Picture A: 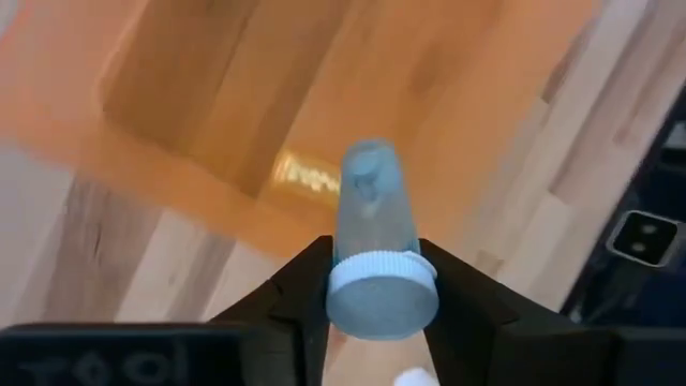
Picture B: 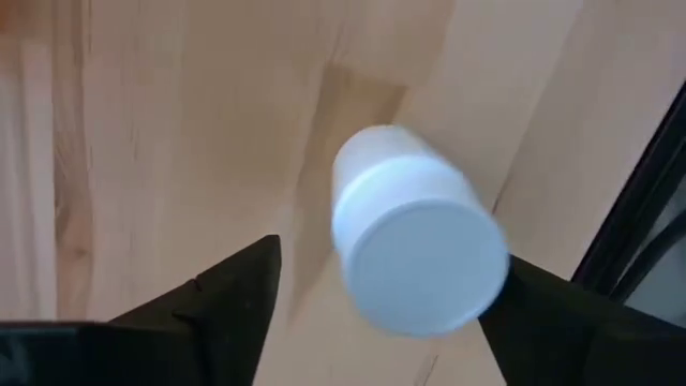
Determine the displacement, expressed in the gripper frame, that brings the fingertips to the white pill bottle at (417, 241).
1 centimeter right, 2 centimeters up and 3 centimeters back to reach the white pill bottle at (417, 241).

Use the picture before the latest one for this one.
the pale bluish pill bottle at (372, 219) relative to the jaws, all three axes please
Go 0 centimeters left, 2 centimeters up and 1 centimeter back.

